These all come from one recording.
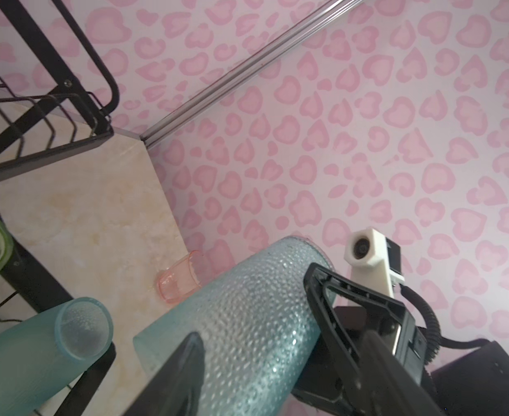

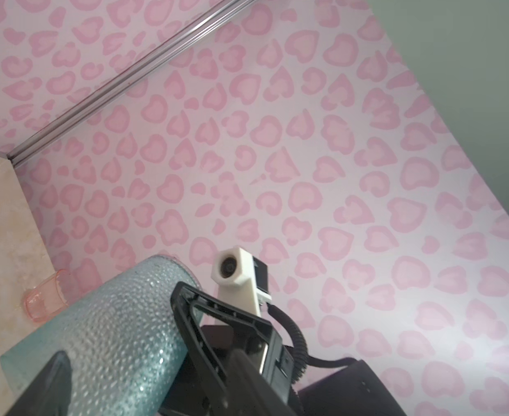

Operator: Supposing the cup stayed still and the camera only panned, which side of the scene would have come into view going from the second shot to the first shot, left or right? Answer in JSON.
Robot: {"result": "left"}
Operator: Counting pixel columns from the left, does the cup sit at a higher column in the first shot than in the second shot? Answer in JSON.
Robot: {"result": "yes"}
